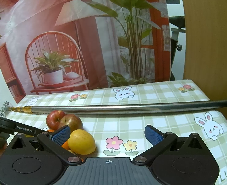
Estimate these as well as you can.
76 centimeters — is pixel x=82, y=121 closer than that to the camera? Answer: yes
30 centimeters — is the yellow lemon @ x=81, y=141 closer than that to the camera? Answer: yes
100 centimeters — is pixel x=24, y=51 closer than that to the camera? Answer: yes
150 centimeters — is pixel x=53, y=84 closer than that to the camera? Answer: yes
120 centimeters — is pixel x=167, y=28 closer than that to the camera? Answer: yes
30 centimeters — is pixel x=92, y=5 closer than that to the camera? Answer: no
